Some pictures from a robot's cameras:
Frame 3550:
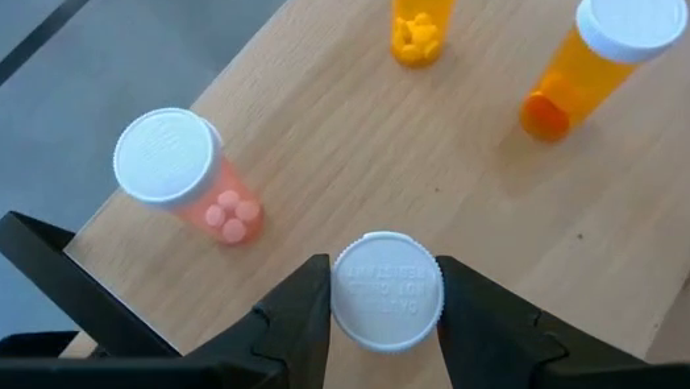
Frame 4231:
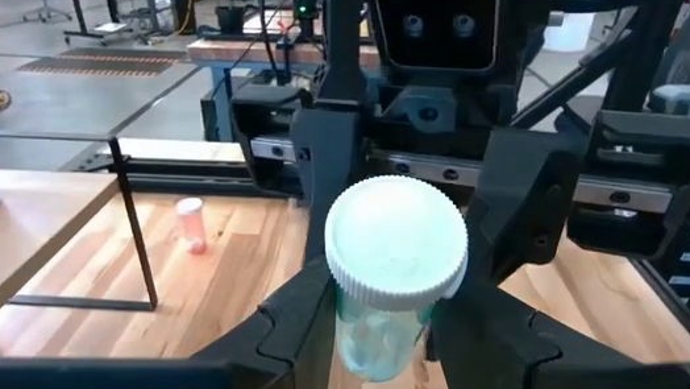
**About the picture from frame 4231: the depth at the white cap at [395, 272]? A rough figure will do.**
3 inches from the camera.

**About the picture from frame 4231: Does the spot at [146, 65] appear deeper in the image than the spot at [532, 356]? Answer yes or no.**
yes

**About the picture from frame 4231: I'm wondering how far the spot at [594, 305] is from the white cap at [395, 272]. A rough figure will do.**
roughly 17 inches

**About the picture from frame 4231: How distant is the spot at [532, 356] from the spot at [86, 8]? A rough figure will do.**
About 254 inches, straight-line.

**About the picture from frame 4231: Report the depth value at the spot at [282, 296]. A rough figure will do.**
It's about 3 inches away.

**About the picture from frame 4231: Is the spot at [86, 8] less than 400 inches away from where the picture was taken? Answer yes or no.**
yes

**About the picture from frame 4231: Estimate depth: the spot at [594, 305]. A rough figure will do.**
The spot at [594, 305] sits about 17 inches away.

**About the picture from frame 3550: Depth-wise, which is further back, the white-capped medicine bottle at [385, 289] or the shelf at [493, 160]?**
The shelf is the more distant one.

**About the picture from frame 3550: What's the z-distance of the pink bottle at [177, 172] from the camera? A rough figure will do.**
It's about 4 inches away.

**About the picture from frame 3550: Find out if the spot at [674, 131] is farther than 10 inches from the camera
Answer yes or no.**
no

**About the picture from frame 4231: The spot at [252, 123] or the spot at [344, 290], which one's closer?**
Closer: the spot at [344, 290]

